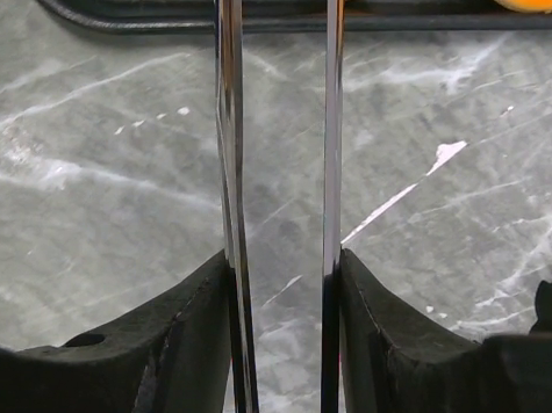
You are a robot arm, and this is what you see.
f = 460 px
Where along the depth axis is the surface at 351,392, counting from the camera, in centimetres? Just the number. 9.8
Note to self: check how much farther the surface at 538,224 is from the camera than the surface at 212,195. [centimetres] Just the number. 4.1
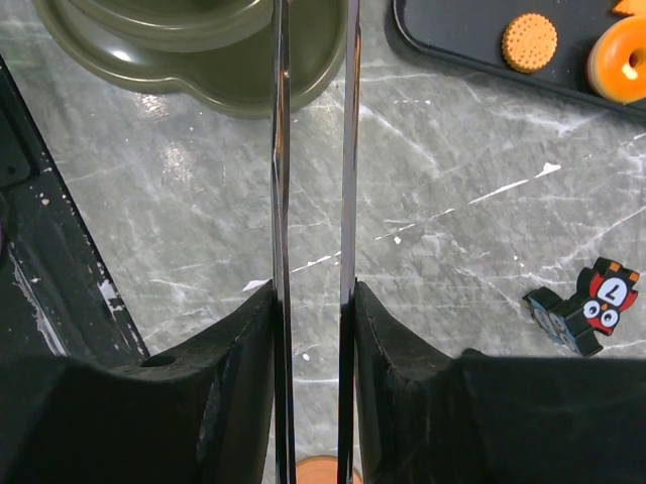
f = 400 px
Where along the depth axis is the surface at 318,303, counting from the camera, in centimetres? Just the number. 37.8
